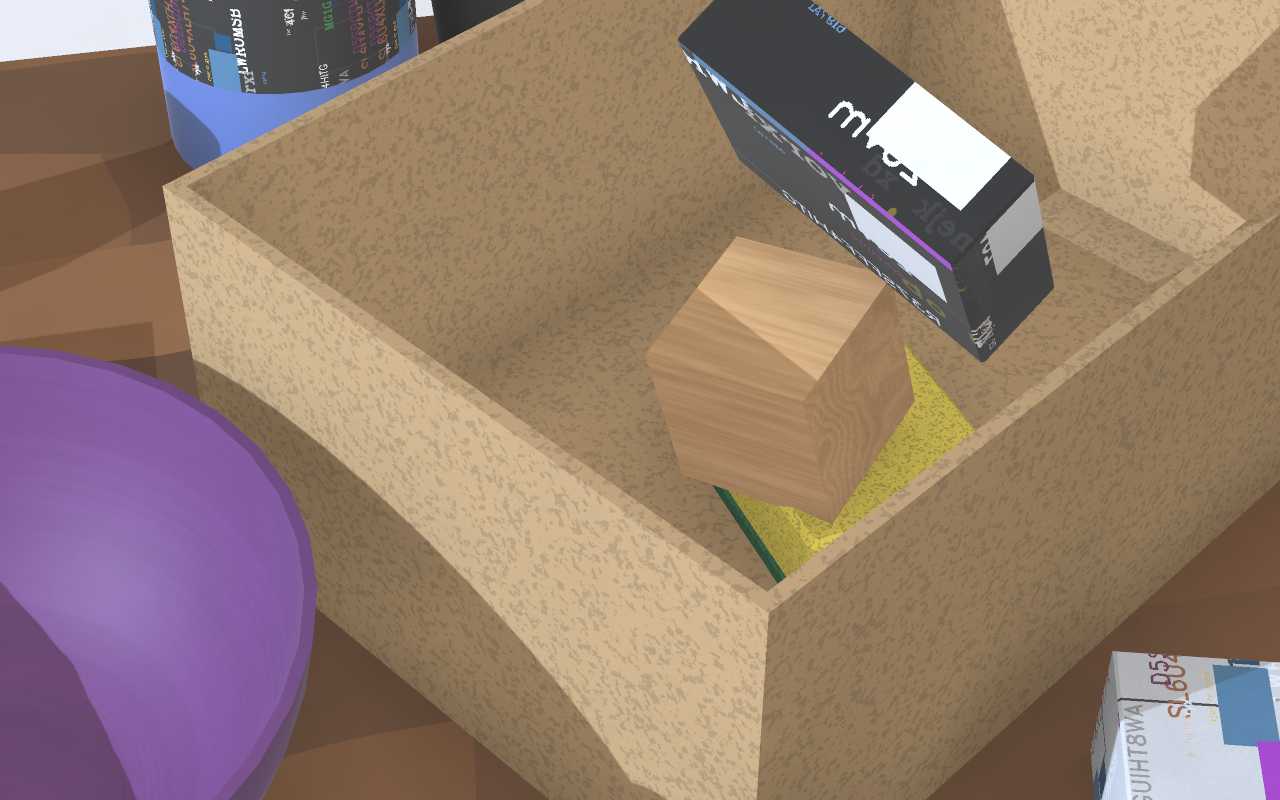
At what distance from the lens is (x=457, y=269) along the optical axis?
0.623 m

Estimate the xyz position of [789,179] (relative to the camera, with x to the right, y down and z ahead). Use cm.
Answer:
(3.7, -5.5, 54.1)

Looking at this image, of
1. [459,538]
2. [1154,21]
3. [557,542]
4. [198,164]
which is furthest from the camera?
[198,164]

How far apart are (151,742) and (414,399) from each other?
124 millimetres

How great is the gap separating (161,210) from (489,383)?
0.145 m

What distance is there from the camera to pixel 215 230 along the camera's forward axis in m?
0.520

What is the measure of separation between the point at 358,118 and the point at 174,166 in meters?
0.197

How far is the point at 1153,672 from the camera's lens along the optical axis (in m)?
0.521

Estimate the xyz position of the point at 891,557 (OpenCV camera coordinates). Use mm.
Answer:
(53, 33, 455)

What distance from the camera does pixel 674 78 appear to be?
65.5 centimetres

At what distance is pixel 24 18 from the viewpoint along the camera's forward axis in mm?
1163

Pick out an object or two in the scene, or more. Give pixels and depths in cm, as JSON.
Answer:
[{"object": "cube", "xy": [783, 377], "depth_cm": 53.9}]

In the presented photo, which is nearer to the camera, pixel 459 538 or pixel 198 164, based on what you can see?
pixel 459 538

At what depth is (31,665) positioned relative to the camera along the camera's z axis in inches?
22.14

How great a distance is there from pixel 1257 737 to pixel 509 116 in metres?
0.261

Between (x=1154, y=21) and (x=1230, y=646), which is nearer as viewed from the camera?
(x=1230, y=646)

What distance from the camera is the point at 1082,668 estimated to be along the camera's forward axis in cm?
57.3

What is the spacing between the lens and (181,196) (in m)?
0.526
